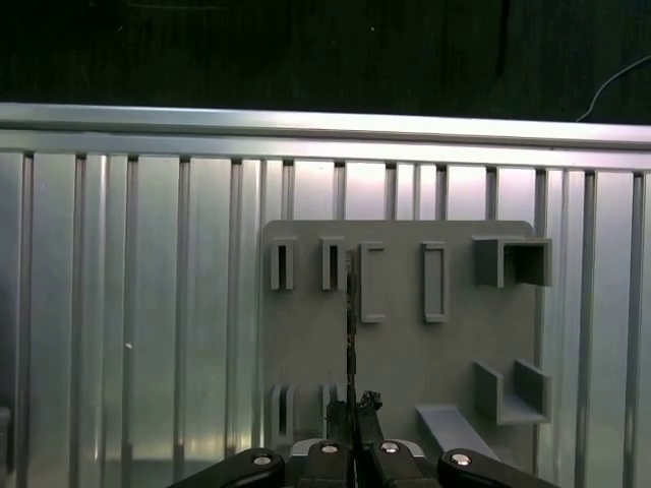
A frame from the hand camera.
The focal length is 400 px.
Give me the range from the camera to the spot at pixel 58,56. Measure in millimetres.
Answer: ~1089 mm.
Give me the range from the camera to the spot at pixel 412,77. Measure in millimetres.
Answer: ~1123 mm.
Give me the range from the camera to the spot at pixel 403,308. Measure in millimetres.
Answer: ~304 mm.
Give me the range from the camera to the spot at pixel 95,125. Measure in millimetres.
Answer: ~303 mm.
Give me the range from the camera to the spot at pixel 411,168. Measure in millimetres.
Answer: ~312 mm.
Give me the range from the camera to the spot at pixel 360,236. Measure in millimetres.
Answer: ~303 mm.
